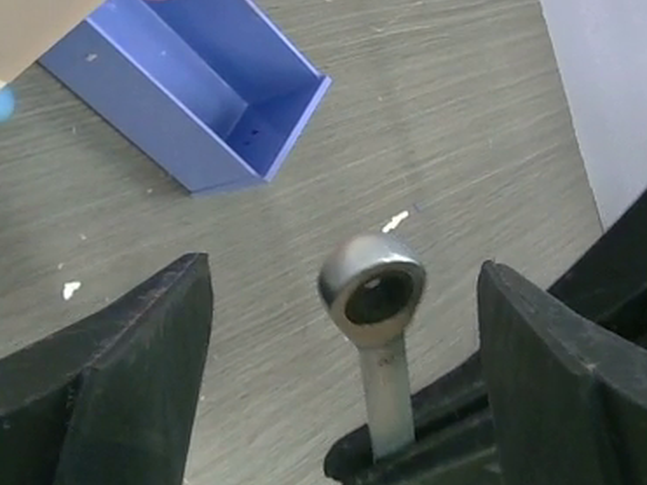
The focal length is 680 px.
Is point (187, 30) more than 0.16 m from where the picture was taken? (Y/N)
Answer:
Y
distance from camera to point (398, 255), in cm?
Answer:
Looks like 11.9 cm.
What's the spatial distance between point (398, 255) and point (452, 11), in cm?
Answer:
About 49.5 cm.
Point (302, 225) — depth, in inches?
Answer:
Approximately 17.6 in.
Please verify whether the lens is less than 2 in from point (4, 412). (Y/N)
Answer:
N
